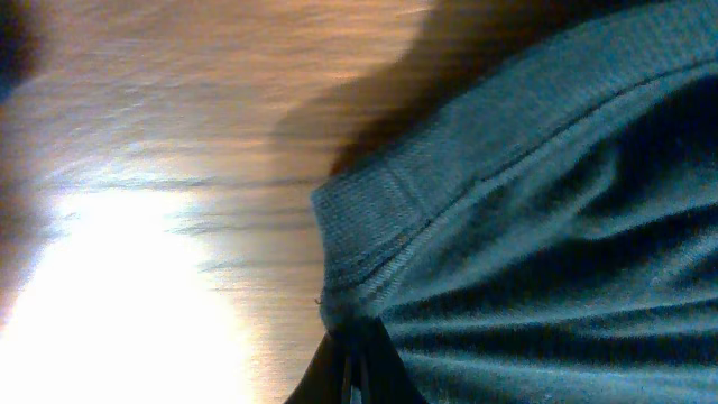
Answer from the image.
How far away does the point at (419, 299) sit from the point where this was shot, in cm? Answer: 9.2
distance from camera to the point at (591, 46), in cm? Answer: 6.8
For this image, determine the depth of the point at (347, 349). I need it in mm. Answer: 73
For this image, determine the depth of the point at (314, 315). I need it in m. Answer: 0.095
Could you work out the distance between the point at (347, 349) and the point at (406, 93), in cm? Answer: 5.2
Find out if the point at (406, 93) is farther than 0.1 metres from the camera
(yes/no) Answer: no
